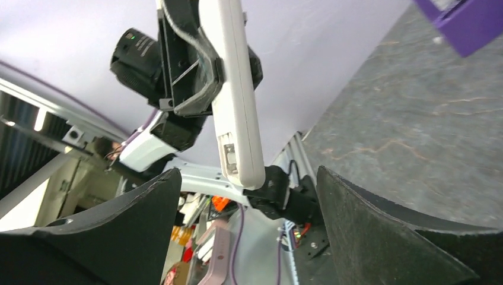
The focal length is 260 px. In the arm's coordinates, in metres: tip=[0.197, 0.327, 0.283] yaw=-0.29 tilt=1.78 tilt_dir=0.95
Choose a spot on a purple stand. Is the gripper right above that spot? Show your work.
Purple stand: at (468, 23)
Where the gripper would land: (247, 172)
Gap right in the image ≈ 0.223 m
Gap up in the image ≈ 0.268 m
Image right, in the arm's axes = (cos(yaw), sin(yaw)) = (cos(-0.29), sin(-0.29)) = (0.958, -0.286)
Image up, in the arm's axes = (-sin(yaw), cos(yaw)) = (0.286, 0.958)
Move = gap right * image right + gap up * image up = 0.223 * (0.958, -0.286) + 0.268 * (0.286, 0.958) = (0.290, 0.193) m
Goal = tip + move = (0.197, 0.327) + (0.290, 0.193) = (0.487, 0.520) m
Length of the move = sqrt(0.290^2 + 0.193^2) = 0.348 m
Lined up (within 0.02 m)? 0.348 >= 0.02, so no
